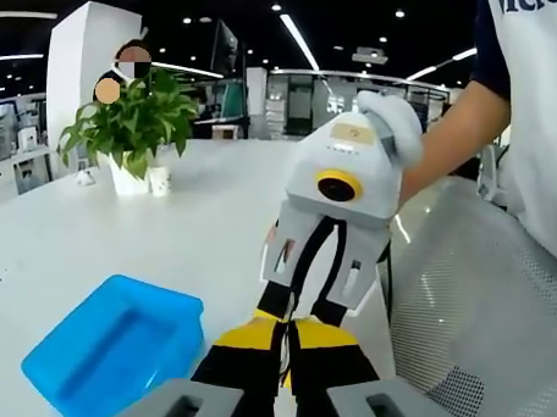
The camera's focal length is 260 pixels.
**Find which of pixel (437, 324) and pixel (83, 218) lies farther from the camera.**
pixel (83, 218)

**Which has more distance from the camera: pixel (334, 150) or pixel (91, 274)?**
pixel (91, 274)

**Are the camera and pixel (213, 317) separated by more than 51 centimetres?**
no

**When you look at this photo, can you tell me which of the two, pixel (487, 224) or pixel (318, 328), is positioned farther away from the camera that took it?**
pixel (487, 224)

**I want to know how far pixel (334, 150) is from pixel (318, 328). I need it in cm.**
9.0 centimetres

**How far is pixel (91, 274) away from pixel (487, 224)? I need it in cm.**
52.6 centimetres

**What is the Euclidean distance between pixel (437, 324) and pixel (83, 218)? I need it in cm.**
69.4 centimetres

